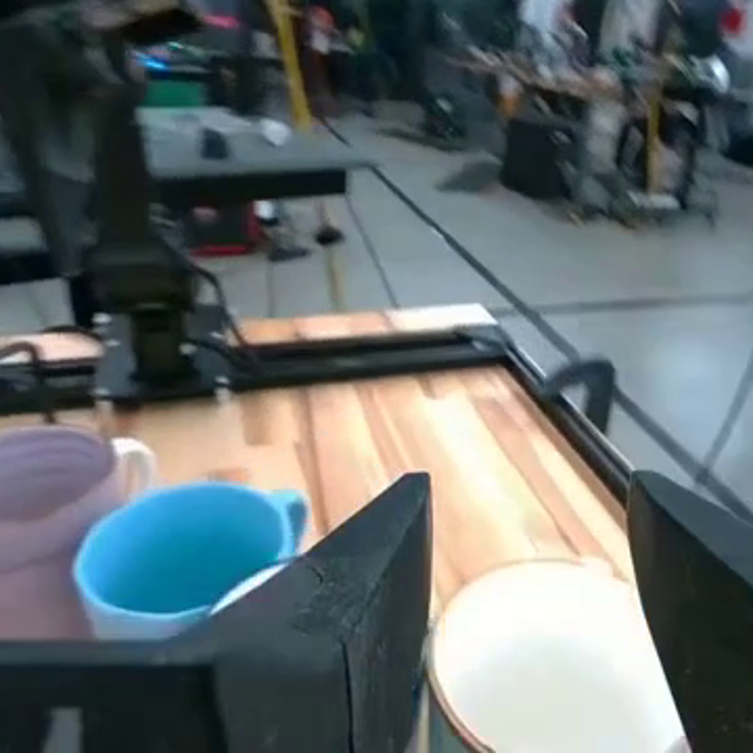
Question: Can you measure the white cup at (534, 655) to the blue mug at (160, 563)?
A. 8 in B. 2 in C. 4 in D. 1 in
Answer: A

